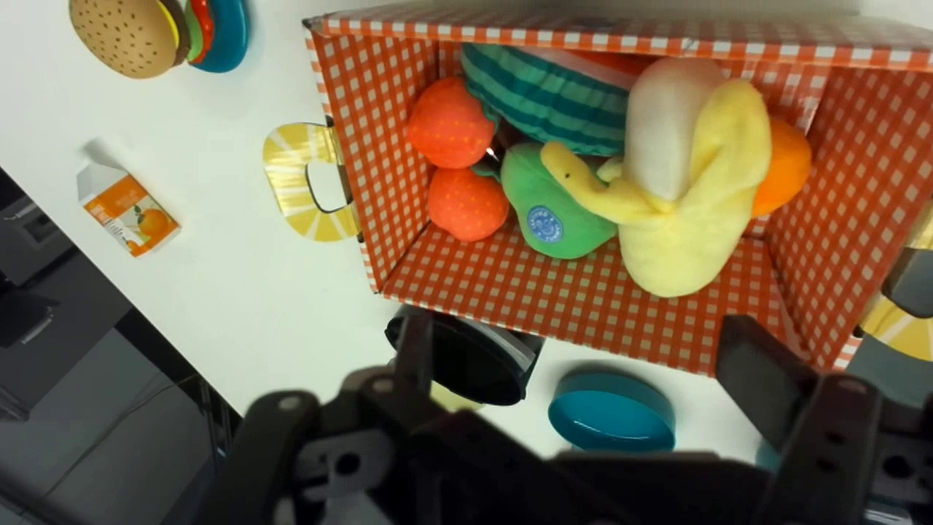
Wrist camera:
1. To pick up the orange-and-white carton, how wide is it across in metres? Return JSON.
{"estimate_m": 0.054}
2. Now find how far the orange-and-white carton near (x=132, y=209) is from the rectangular red-and-white gingham basket near (x=380, y=138). Answer in metres. Return JSON.
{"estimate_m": 0.368}
3. depth from camera for the rectangular red-and-white gingham basket
Answer in metres. Return JSON.
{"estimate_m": 0.308}
